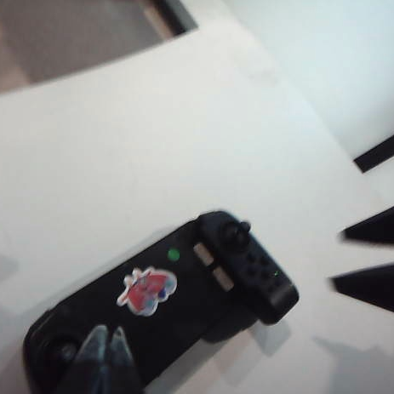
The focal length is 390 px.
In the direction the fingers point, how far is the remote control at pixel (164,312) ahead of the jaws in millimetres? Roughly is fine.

Approximately 145 millimetres

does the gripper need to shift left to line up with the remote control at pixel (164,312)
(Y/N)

N

